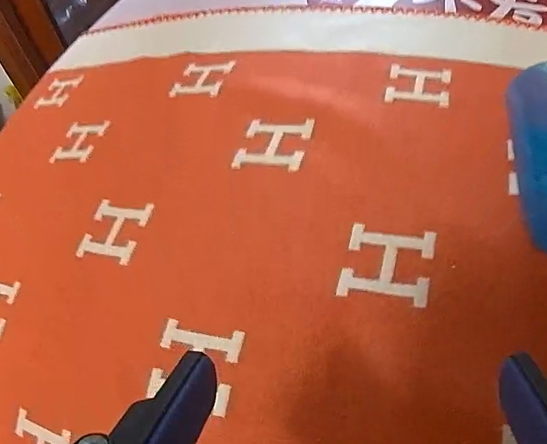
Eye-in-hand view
which farther the point at 443,76 vs the point at 371,322: the point at 443,76
closer one (the point at 286,309, the point at 135,56): the point at 286,309
the point at 153,15 observed depth: 457 mm
the point at 511,240 vs the point at 138,194 closest: the point at 511,240
Euclidean distance the point at 511,240 to the point at 153,15: 445 mm
